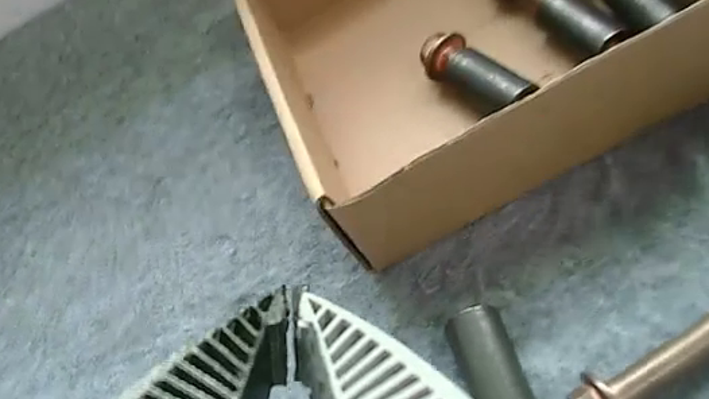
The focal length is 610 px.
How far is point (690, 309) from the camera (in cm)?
17.7
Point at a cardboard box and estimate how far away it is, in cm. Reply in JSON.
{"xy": [485, 175], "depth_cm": 19.9}
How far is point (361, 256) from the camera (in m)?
0.22
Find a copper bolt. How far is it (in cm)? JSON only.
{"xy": [666, 365], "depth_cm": 16.5}
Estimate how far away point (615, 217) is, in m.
0.20
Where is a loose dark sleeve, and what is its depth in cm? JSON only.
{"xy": [494, 365], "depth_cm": 17.8}
